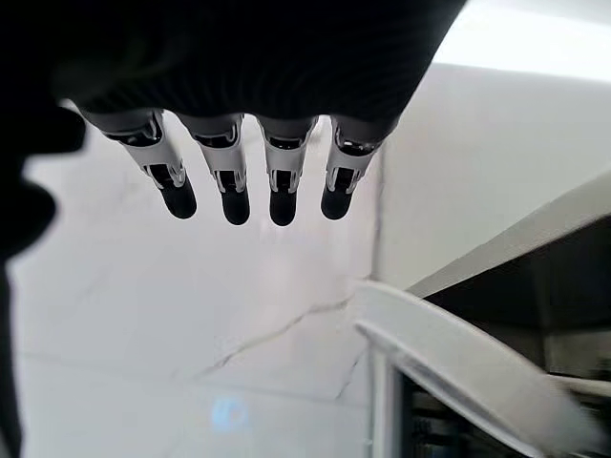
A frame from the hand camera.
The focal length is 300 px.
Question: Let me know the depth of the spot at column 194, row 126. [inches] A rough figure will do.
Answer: I'd say 3 inches.

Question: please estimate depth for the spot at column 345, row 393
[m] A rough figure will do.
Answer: Roughly 0.52 metres from the viewpoint.

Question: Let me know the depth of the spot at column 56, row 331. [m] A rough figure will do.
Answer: Approximately 0.52 metres.

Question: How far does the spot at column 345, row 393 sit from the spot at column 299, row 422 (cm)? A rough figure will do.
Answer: About 9 centimetres.

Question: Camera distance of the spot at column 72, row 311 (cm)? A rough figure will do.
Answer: Around 53 centimetres.

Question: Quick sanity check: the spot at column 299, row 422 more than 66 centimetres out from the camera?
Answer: no

